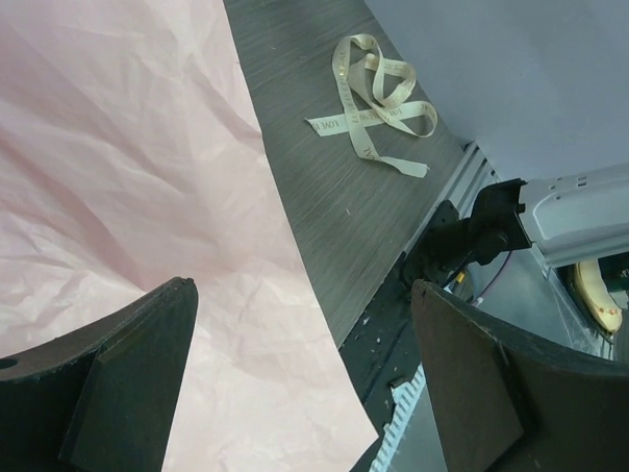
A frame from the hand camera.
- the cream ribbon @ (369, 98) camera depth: 616 millimetres.
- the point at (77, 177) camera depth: 268 millimetres.
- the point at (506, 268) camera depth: 733 millimetres.
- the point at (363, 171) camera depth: 565 millimetres.
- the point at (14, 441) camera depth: 58 millimetres.
